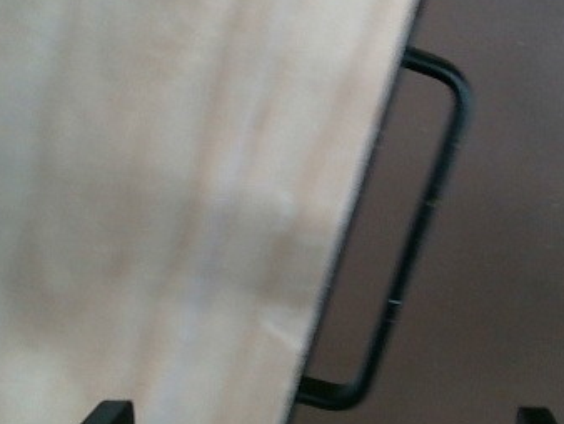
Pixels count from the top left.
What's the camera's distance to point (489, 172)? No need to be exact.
41 cm, roughly.
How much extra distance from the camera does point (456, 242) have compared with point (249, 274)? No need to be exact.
20 cm behind.
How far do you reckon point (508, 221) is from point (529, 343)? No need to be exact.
10 cm or so.
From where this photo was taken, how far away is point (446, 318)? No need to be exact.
Roughly 45 cm from the viewpoint.
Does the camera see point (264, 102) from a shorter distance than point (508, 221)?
yes
